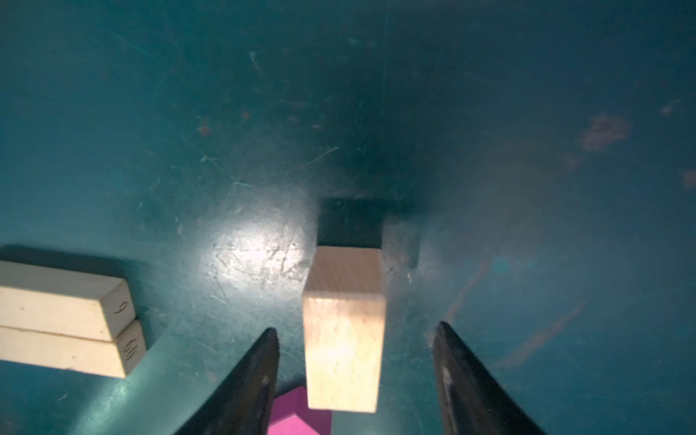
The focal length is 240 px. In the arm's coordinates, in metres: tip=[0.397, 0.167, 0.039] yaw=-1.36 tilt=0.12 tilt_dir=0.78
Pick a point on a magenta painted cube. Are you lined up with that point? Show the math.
Magenta painted cube: at (293, 419)
Where the gripper would land: (348, 340)
Gap right in the picture ≈ -0.032 m
Gap up in the picture ≈ -0.072 m
Picture right, in the arm's axes = (cos(yaw), sin(yaw)) = (cos(-1.36), sin(-1.36)) = (0.209, -0.978)
Picture up, in the arm's axes = (-sin(yaw), cos(yaw)) = (0.978, 0.209)
Move = gap right · picture right + gap up · picture up = -0.032 · (0.209, -0.978) + (-0.072) · (0.978, 0.209) = (-0.077, 0.016) m
Target = tip + move = (0.397, 0.167) + (-0.077, 0.016) = (0.320, 0.183) m
Distance to move = √((-0.077)² + 0.016²) = 0.079 m
Lined up (within 0.02 m)? 0.079 ≥ 0.02, so no
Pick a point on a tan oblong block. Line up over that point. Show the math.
Tan oblong block: at (344, 301)
Where the gripper would land: (348, 340)
Gap right in the picture ≈ -0.002 m
Gap up in the picture ≈ 0.020 m
Picture right, in the arm's axes = (cos(yaw), sin(yaw)) = (cos(-1.36), sin(-1.36)) = (0.209, -0.978)
Picture up, in the arm's axes = (-sin(yaw), cos(yaw)) = (0.978, 0.209)
Move = gap right · picture right + gap up · picture up = -0.002 · (0.209, -0.978) + 0.020 · (0.978, 0.209) = (0.019, 0.006) m
Target = tip + move = (0.397, 0.167) + (0.019, 0.006) = (0.416, 0.173) m
Distance to move = √(0.019² + 0.006²) = 0.01992 m
Lined up to begin with (within 0.02 m)? 0.01992 < 0.02, so yes
